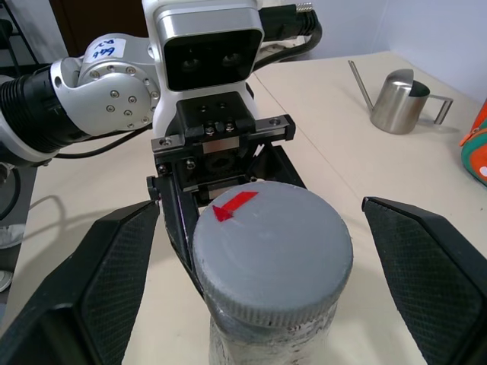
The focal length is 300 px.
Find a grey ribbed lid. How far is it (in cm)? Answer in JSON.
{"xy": [272, 254], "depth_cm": 8.4}
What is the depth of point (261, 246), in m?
0.09
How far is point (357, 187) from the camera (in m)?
0.40
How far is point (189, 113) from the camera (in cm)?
14.5
